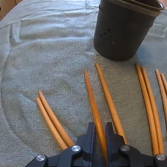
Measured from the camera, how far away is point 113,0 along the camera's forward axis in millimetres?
94

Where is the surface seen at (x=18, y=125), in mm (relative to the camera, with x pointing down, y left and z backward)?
(50, 84, -122)

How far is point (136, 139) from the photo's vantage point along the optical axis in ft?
0.375

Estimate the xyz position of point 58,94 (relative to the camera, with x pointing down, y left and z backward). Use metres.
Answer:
(0.013, 0.032, -0.143)

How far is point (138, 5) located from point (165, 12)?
411 mm

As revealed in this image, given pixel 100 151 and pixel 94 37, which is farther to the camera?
pixel 94 37

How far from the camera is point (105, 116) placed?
0.425 feet

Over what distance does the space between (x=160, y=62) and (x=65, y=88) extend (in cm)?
17.2

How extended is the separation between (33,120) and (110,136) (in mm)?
93

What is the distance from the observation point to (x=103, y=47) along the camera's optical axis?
0.159 m

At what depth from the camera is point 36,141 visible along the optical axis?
114mm

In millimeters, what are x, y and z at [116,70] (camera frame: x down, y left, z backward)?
(-20, -47, -162)

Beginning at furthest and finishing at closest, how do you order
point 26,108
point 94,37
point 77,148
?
point 94,37, point 26,108, point 77,148

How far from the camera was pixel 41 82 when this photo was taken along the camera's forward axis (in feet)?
0.497

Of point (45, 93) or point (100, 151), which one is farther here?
point (45, 93)

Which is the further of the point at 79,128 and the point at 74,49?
the point at 74,49

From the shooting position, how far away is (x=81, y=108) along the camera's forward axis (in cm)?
13.4

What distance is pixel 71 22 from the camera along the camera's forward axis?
0.724 ft

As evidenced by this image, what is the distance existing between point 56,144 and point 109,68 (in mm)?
124

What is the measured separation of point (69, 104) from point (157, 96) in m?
0.124

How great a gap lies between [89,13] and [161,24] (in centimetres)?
21.2

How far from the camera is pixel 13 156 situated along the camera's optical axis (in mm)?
102

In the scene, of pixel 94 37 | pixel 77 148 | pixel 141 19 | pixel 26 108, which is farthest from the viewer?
pixel 94 37
